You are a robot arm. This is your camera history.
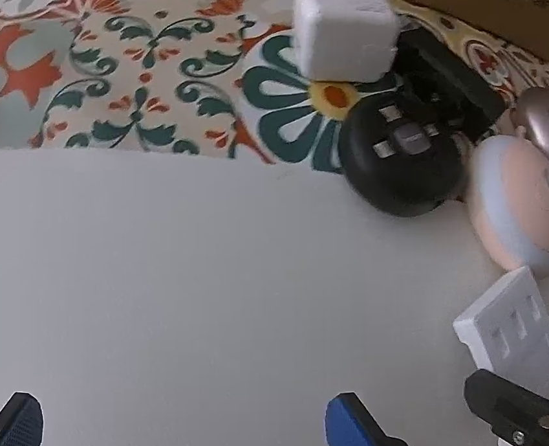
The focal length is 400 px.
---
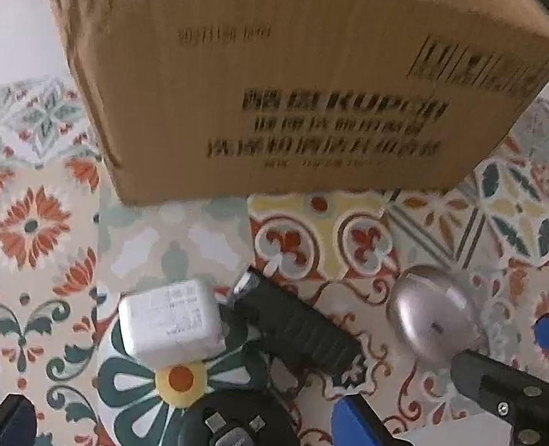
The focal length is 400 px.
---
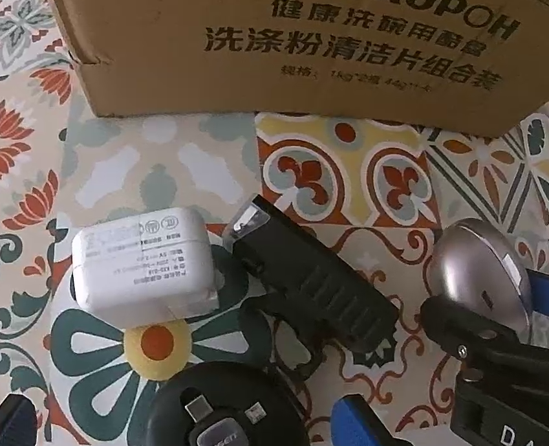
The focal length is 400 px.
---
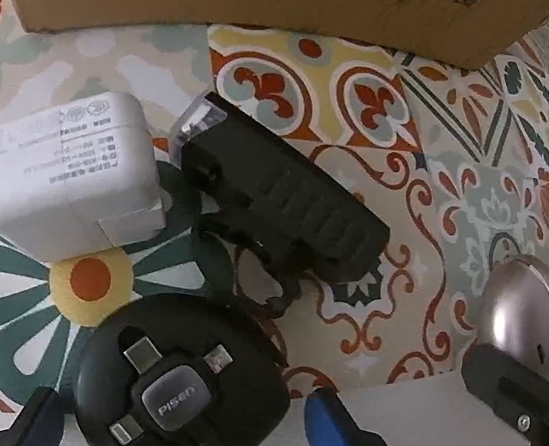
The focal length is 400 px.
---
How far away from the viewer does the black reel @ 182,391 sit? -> 89 mm
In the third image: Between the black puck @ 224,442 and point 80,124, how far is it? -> 157 mm
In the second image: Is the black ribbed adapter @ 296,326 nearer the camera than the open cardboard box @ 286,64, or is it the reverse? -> The open cardboard box
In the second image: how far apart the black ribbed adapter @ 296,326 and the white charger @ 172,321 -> 61 mm
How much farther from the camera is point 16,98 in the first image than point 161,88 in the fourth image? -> 23 mm
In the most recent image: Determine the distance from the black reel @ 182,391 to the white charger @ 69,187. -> 55 mm
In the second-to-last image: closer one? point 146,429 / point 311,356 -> Point 146,429
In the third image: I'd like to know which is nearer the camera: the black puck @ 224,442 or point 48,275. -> The black puck @ 224,442
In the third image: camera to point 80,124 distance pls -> 174 mm
